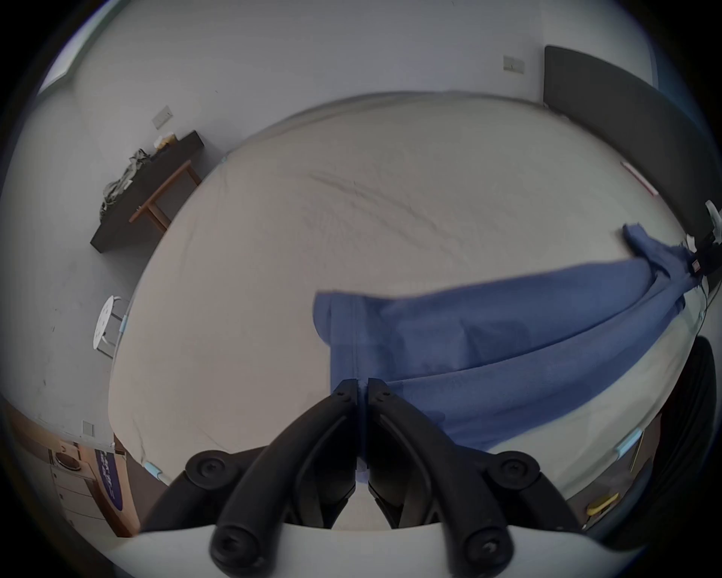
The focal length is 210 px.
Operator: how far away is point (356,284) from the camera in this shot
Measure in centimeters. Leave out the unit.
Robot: 23
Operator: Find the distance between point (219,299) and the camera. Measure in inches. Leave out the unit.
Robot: 11
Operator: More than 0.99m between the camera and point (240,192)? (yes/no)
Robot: no
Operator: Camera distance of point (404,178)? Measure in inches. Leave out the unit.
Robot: 13
